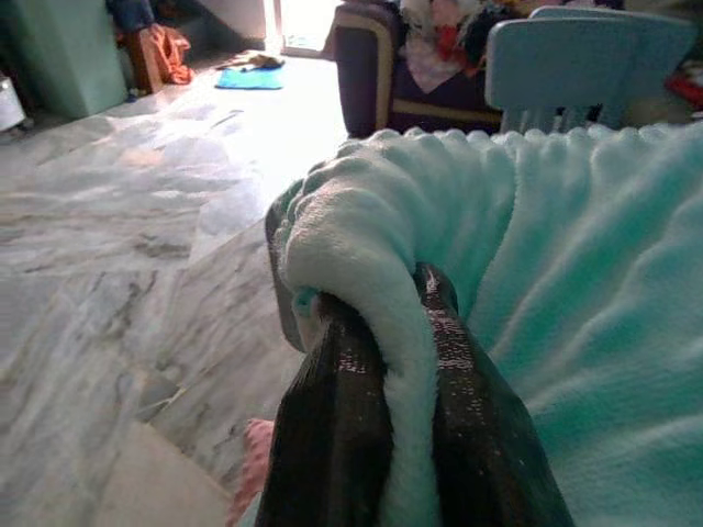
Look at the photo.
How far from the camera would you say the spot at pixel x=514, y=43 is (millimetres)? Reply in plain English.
941 millimetres or so.
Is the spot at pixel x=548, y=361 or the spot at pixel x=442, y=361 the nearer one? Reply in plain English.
Going with the spot at pixel x=442, y=361.
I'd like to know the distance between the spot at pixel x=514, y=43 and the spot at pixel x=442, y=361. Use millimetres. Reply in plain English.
roughly 1055 millimetres
